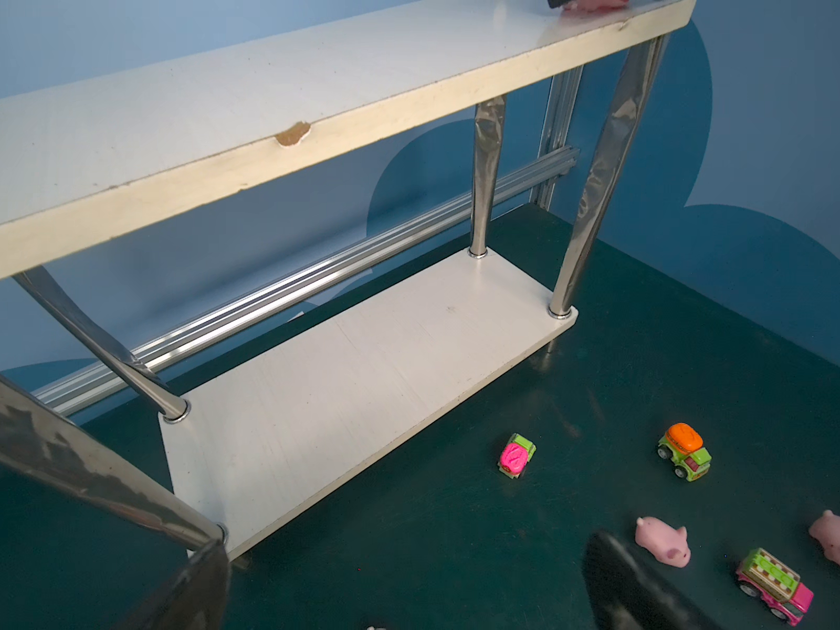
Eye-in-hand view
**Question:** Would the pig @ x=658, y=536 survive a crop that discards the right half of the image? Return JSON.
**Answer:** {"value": "no"}

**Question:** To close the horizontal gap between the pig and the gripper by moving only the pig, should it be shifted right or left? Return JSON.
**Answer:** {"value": "left"}

